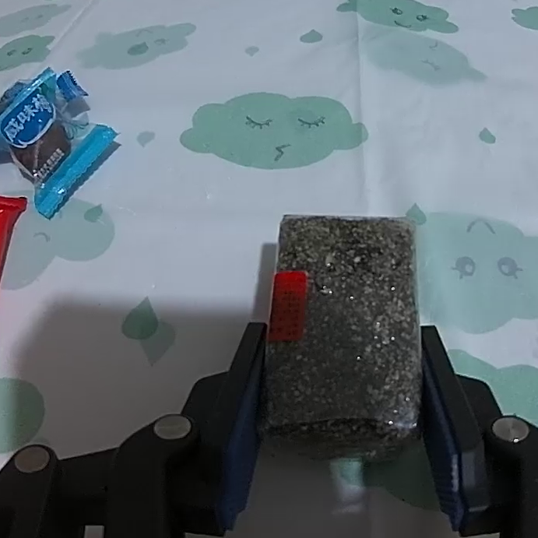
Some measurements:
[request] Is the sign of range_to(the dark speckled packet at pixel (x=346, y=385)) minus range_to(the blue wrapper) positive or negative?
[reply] Negative
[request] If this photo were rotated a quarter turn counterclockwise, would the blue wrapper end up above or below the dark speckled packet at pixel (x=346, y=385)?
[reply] Below
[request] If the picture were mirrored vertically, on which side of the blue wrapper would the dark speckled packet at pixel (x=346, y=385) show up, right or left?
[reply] Right
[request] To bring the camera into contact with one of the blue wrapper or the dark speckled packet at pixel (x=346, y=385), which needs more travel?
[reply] The blue wrapper
